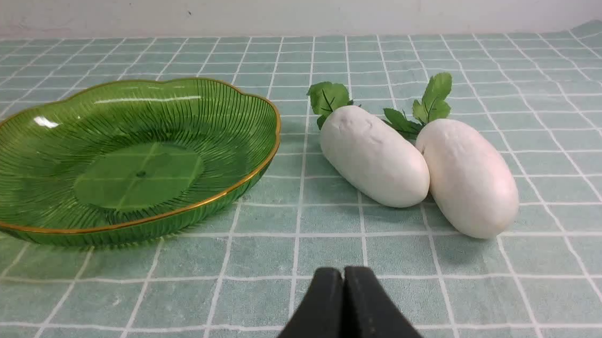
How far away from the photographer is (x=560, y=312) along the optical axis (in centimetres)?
29.1

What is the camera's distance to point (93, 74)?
25.31 inches

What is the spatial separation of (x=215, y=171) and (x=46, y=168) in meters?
0.148

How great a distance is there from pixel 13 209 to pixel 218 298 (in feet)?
0.637

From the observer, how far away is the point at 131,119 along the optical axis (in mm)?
497

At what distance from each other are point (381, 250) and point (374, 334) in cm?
26.6

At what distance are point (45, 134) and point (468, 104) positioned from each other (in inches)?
16.88

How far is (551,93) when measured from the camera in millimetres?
542

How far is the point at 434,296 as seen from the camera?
12.04 inches

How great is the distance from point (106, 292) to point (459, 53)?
1.775 feet

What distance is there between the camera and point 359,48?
0.694 meters

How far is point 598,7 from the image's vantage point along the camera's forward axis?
0.687 m

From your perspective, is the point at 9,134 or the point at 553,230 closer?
the point at 553,230

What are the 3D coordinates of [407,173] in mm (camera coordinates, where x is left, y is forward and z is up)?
(-79, 356, -4)

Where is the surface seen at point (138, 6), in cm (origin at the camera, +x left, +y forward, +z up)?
(23.9, 73.9, 24.1)

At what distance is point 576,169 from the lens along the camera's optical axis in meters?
0.416

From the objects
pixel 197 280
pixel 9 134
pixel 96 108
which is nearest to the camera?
pixel 197 280

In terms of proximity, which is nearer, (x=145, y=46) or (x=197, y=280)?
(x=197, y=280)

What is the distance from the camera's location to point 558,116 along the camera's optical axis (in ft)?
1.631

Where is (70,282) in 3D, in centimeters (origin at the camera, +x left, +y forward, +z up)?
(15.4, 33.3, -7.6)

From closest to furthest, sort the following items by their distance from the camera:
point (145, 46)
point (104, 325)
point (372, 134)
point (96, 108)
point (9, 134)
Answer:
point (104, 325) → point (372, 134) → point (9, 134) → point (96, 108) → point (145, 46)

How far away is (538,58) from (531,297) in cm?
43.9
